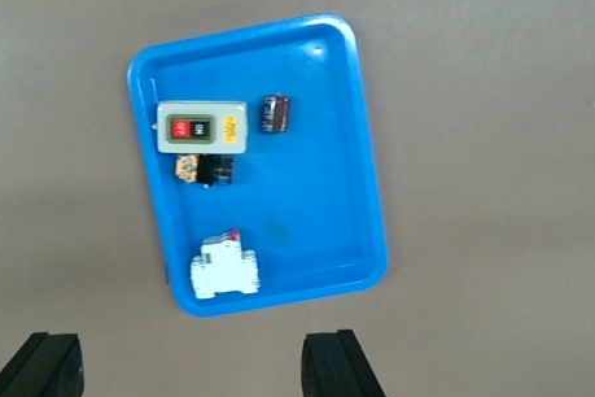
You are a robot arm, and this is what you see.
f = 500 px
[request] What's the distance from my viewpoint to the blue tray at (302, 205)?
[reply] 0.622 m, roughly.
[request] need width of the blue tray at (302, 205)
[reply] Around 0.261 m across.
